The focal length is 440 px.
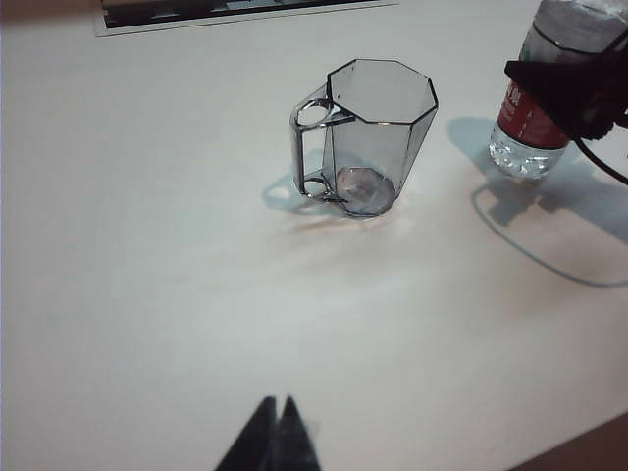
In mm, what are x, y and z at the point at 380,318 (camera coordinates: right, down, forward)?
(42, 59, 321)

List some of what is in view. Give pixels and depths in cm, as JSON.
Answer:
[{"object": "bottle", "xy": [525, 118], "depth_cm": 37.3}, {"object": "smoky mug", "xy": [378, 137], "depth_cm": 30.8}]

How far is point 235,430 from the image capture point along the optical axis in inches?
10.52

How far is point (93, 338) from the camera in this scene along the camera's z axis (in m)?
0.295

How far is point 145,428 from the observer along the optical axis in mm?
264

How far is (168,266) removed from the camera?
33.4 centimetres

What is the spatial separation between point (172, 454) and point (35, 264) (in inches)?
6.89

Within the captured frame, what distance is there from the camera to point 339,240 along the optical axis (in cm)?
36.1

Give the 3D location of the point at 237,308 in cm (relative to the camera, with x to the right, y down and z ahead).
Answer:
(-6.0, 5.1, 31.7)

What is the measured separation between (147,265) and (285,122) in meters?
0.203

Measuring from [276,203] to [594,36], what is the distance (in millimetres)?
265

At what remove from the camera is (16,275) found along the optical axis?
31.9cm

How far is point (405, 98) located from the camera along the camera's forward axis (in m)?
0.346

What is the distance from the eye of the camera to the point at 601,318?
33.6cm

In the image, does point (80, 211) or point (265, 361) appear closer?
point (265, 361)

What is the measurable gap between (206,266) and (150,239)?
5.1 cm

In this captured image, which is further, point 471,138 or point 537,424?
point 471,138

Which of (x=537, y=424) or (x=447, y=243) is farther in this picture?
(x=447, y=243)
